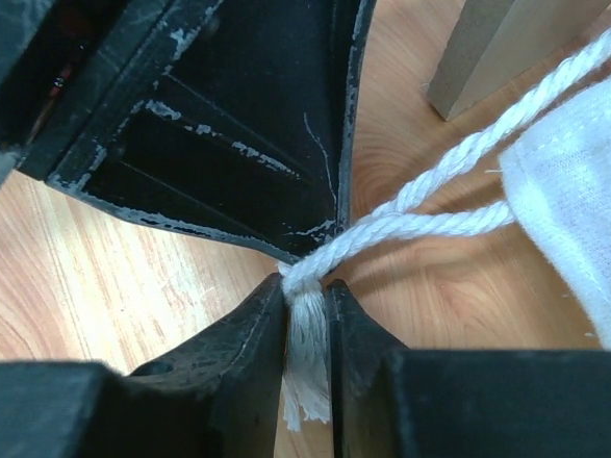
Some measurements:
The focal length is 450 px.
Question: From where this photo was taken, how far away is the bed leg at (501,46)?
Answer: 5.0 inches

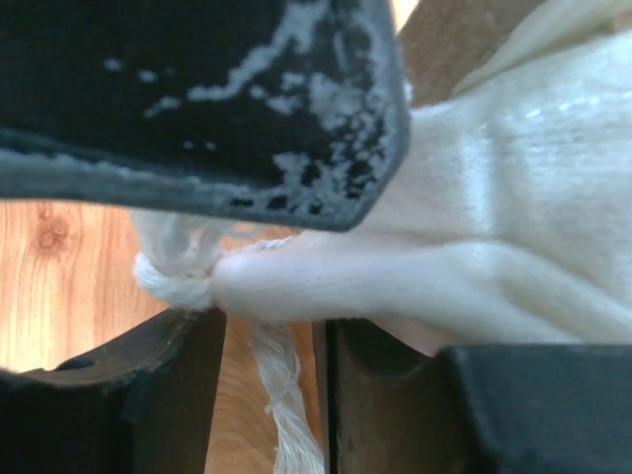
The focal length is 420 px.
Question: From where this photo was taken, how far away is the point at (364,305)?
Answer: 2.7 inches

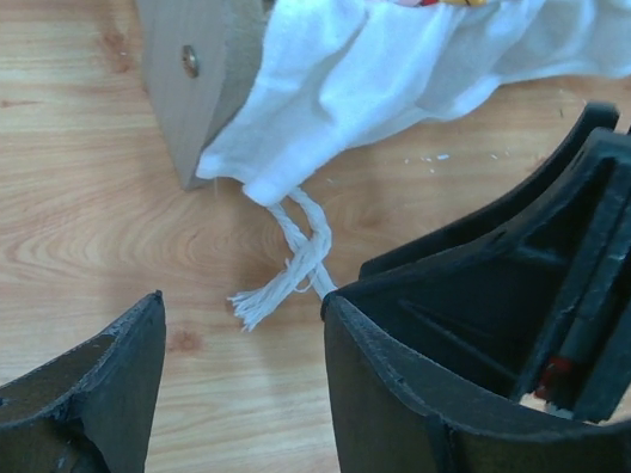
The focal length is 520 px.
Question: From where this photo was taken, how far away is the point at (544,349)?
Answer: 6.5 inches

